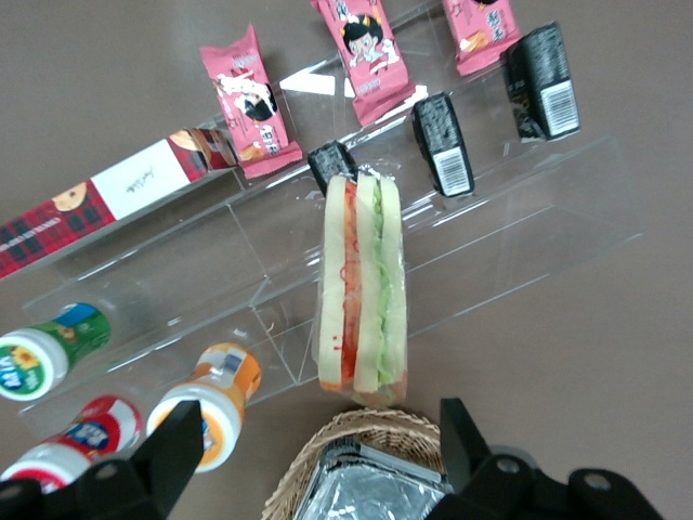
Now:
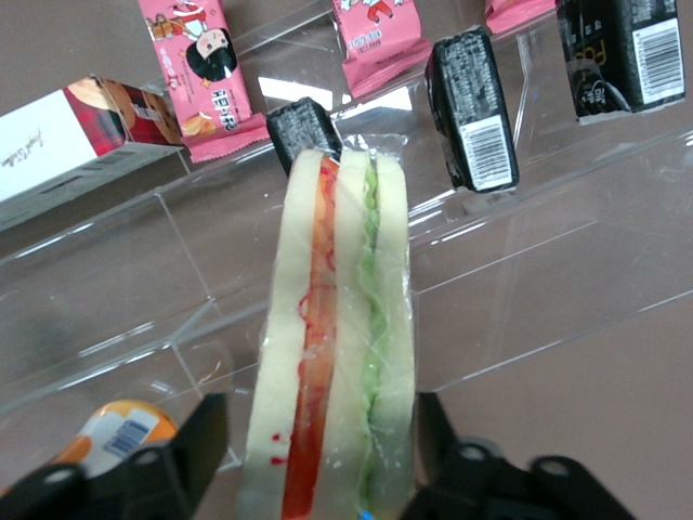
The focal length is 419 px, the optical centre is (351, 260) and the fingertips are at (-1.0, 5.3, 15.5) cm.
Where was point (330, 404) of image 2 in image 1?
[361, 322]
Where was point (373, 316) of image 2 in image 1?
[381, 277]
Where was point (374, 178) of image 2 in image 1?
[379, 193]
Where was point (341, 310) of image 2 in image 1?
[363, 274]
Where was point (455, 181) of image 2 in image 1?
[435, 187]
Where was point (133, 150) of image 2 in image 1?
[210, 175]
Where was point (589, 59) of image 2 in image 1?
[520, 103]
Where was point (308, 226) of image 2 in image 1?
[341, 227]
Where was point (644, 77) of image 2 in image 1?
[552, 118]
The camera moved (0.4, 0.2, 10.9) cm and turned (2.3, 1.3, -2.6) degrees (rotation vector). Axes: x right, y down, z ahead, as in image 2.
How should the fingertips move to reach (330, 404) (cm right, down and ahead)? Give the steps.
Same point in image 1: (361, 322)
Lens distortion: small
With the camera's turn undone = (361, 322) rotated by (-2.3, -1.3, 2.6) degrees = (348, 339)
Parallax in y = 339 - 404 = -65 px
Pixels from centre = 339 - 260 = 79 px
Depth = (focal length * move down - pixels from centre * move ahead) / parallax = (419 * 0.2 - 79 * 10.9) / (-65) = (83.8 - 861.1) / (-65) = -777.3 / (-65) = 12.0 cm
Right of the camera = (x - centre x) * depth / focal length = (330 - 351) * 12.0 / 419 = -0.6 cm
Down from the camera = (y - centre y) * depth / focal length = (404 - 260) * 12.0 / 419 = 4.1 cm
From the fingertips = (right, down, depth) - fingertips = (-0.6, 4.1, 12.0) - (-1.0, 5.3, 15.5) = (0.4, -1.2, -3.5) cm
Would the fingertips close on that exact spot? maybe
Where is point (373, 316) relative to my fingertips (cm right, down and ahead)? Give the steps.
Same point in image 1: (381, 277)
Lens distortion: small
With the camera's turn undone = (381, 277) rotated by (-2.3, -1.3, 2.6) degrees = (370, 295)
Parallax in y = 295 - 316 = -21 px
Pixels from centre = 295 - 260 = 35 px
Depth = (focal length * move down - pixels from centre * move ahead) / parallax = (419 * 0.2 - 35 * 10.9) / (-21) = (83.8 - 381.5) / (-21) = -297.7 / (-21) = 14.2 cm
Right of the camera = (x - centre x) * depth / focal length = (373 - 351) * 14.2 / 419 = 0.7 cm
Down from the camera = (y - centre y) * depth / focal length = (316 - 260) * 14.2 / 419 = 1.9 cm
From the fingertips = (right, down, depth) - fingertips = (0.7, 1.9, 14.2) - (-1.0, 5.3, 15.5) = (1.7, -3.4, -1.3) cm
Would the fingertips close on that exact spot? no
